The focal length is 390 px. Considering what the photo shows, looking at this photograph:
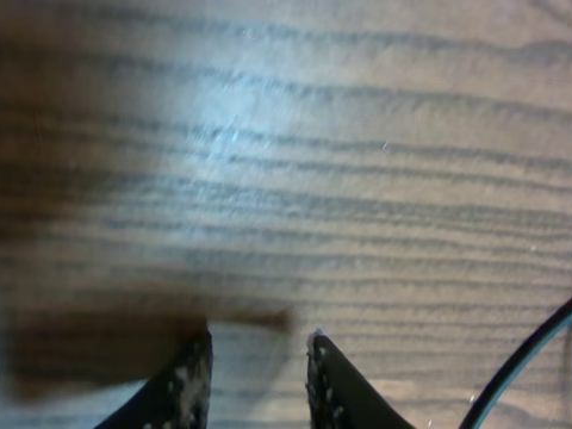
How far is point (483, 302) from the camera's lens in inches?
5.26

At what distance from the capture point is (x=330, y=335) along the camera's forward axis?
0.110m

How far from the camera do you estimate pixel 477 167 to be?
11.8 centimetres

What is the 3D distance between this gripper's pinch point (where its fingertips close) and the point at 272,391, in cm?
1.9

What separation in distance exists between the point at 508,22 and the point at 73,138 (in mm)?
116

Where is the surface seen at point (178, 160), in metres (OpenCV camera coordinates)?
(-0.023, -0.012, 0.082)

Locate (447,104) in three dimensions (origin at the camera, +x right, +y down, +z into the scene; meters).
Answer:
(0.044, -0.030, 0.108)

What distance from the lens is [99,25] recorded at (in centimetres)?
7.1

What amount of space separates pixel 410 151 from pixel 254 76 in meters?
0.048

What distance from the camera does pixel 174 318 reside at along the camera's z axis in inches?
3.54

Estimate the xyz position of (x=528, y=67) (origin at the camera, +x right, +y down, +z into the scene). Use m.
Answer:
(0.071, -0.043, 0.117)

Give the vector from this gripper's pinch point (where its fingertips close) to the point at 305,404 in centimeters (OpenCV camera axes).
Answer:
(1.2, 2.1, 1.8)

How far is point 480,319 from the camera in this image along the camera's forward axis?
0.444 feet

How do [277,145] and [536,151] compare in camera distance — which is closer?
[277,145]

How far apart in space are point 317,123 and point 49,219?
0.062m

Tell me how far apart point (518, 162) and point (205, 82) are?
100 mm

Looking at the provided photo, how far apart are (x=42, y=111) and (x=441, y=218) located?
10.5cm

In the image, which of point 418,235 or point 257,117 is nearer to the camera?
point 257,117

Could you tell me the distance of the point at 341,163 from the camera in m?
0.099

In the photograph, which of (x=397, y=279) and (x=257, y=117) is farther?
(x=397, y=279)

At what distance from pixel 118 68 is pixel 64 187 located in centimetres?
2.6

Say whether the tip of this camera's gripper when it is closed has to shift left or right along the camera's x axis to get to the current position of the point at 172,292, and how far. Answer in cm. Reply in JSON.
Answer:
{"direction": "left", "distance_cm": 2.0}

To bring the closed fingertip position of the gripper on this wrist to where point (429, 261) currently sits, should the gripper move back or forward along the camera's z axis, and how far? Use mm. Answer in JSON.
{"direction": "forward", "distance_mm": 24}

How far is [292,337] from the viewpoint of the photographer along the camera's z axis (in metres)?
0.105

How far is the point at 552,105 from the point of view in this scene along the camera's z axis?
0.409 ft
